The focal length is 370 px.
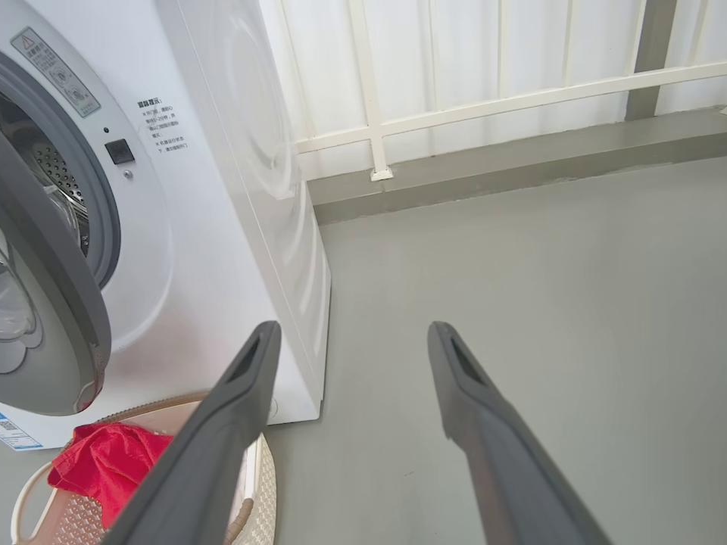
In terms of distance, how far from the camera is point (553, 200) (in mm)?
1209

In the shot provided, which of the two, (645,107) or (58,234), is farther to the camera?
(645,107)

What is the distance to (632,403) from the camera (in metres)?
0.58

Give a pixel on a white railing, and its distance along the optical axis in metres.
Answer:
(502, 99), 1.344 metres

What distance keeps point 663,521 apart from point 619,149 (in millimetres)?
1172

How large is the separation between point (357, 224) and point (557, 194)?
0.65 m

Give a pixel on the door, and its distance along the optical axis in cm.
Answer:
(48, 250), 26.4 cm

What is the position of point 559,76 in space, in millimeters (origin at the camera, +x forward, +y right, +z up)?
(1340, 666, 669)

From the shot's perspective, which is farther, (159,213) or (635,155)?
(635,155)

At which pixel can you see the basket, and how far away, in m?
[75, 521], 0.461 m

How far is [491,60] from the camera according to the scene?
132.2 centimetres

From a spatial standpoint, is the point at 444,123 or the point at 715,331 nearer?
the point at 715,331

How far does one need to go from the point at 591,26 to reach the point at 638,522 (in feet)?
4.70

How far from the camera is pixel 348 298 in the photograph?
3.131 ft

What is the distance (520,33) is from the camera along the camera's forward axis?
1277 millimetres

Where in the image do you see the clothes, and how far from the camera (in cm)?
[101, 462], 43.0 cm

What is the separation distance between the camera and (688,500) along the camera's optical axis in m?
0.46

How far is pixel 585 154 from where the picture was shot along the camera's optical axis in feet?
4.16

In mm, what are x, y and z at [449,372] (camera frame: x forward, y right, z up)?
(91, 21, -25)

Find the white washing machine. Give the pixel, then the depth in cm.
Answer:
[214, 226], 42.3 cm

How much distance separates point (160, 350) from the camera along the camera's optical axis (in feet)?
1.70

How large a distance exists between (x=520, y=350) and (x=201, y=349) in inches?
22.55
